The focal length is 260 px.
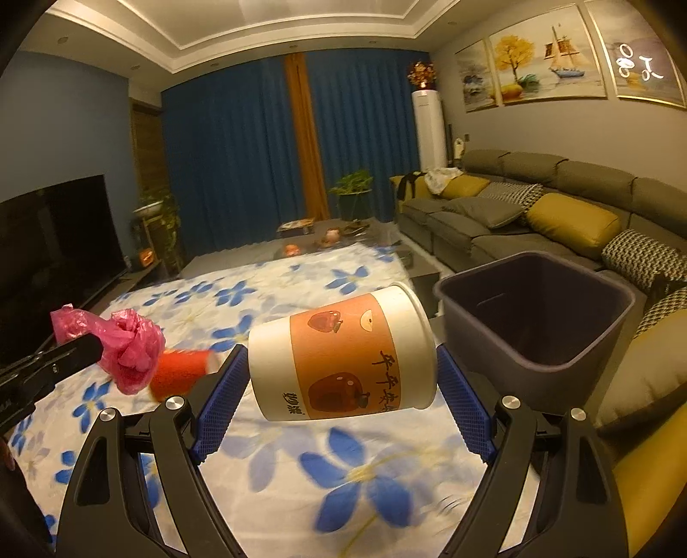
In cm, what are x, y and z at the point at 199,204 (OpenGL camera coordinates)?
(-182.4, 98.6, -296.3)

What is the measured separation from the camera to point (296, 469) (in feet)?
0.613

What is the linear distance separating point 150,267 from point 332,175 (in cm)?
231.9

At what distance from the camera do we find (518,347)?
415 millimetres

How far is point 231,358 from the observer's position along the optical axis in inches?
3.92

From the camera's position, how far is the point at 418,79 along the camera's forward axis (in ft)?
8.253

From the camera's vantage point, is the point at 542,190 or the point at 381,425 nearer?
the point at 381,425

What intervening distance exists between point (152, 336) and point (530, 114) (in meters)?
2.629

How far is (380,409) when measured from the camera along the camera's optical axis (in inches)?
4.29

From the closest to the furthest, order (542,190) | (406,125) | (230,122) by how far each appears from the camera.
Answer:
(542,190) → (230,122) → (406,125)

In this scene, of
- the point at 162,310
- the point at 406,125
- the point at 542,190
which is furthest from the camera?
the point at 406,125

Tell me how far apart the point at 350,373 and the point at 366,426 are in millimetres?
157

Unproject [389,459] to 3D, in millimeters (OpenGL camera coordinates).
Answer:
(41, -153, -188)

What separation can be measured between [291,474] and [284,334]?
0.159m

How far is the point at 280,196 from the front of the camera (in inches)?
122.84

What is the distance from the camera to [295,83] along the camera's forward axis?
2567mm

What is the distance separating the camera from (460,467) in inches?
6.43

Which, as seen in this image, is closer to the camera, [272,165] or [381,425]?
[381,425]

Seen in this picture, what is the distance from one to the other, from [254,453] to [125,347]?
0.152m

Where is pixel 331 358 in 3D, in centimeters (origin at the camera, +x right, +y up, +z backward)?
(-0.4, -3.2, -10.7)

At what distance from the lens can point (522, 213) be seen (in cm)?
144.5

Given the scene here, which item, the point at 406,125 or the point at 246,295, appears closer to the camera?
the point at 246,295

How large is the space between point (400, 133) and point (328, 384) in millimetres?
3552
